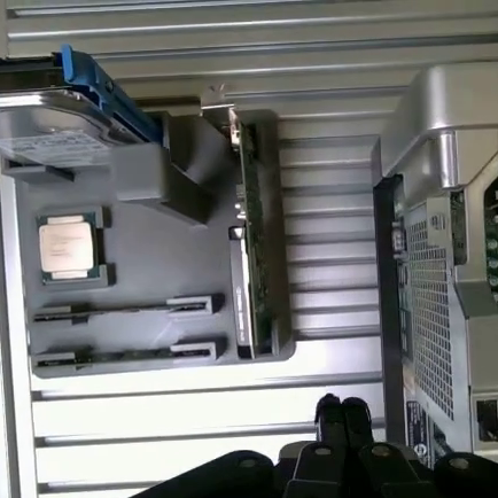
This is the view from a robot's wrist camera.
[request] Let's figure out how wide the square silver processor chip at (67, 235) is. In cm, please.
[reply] 4.2
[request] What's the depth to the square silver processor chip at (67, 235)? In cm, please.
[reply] 35.4
